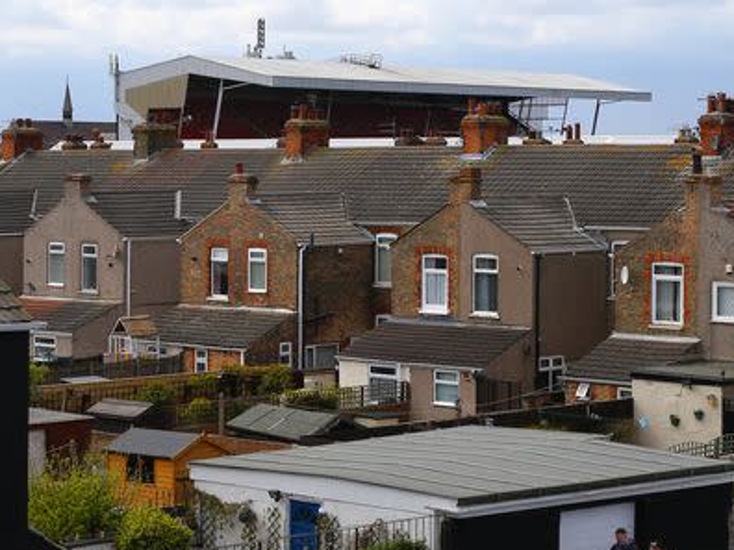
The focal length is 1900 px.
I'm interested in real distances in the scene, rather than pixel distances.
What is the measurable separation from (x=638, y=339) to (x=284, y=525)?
71.0 ft

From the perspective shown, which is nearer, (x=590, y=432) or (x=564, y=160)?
(x=590, y=432)

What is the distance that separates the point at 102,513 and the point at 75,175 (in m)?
35.2

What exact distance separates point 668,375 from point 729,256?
5167 millimetres

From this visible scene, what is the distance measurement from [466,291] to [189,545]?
23.6m

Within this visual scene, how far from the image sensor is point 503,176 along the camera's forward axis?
56.2 meters

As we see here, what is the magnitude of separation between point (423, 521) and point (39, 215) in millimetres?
41838

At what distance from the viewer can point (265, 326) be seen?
52.9m

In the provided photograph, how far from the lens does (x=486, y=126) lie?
5877cm

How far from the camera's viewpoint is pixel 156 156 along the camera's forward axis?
69108mm

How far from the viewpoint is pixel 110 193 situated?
6202 centimetres

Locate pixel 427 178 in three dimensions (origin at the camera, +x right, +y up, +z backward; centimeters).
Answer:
(183, 292, -5751)

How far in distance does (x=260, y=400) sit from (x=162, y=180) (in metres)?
22.4

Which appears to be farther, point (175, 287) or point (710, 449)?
point (175, 287)

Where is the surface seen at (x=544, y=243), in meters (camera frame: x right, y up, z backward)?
(4.57, 0.81, -49.02)

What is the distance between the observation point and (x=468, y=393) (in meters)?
46.9

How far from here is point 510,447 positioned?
29014mm

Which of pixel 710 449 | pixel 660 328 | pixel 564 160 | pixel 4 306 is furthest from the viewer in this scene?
pixel 564 160

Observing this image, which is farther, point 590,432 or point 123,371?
point 123,371

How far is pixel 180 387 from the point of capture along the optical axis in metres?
47.5

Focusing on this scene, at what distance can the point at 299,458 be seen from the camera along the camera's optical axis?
28113mm

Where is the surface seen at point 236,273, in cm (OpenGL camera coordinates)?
(-377, 6, -5480)

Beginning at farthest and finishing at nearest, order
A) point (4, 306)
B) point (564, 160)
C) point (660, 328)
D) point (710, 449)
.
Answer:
point (564, 160)
point (660, 328)
point (710, 449)
point (4, 306)
